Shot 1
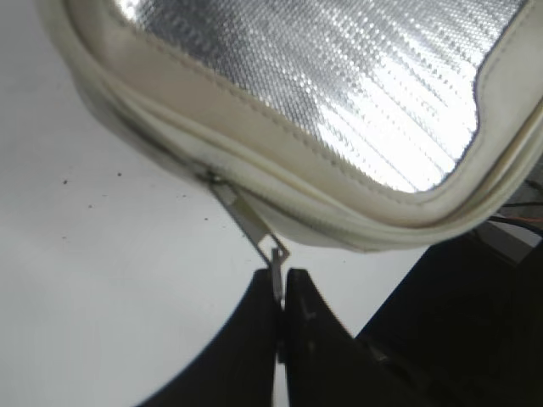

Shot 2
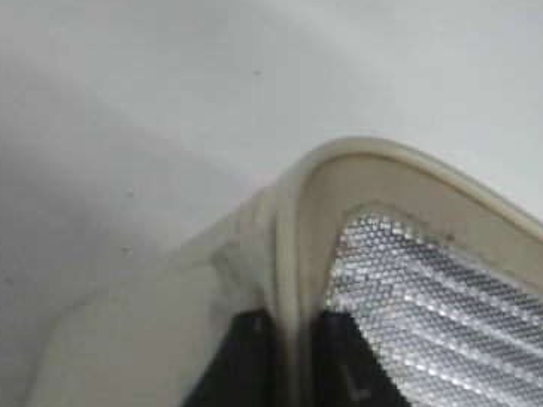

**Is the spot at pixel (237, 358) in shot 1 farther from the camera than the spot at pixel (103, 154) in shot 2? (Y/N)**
N

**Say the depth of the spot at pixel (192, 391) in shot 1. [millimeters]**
roughly 65 mm

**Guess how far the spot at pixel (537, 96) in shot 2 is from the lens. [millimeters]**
roughly 361 mm

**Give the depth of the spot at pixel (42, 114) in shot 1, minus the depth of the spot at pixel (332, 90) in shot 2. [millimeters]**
-85 mm

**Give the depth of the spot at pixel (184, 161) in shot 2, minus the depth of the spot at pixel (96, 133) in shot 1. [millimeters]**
39 mm

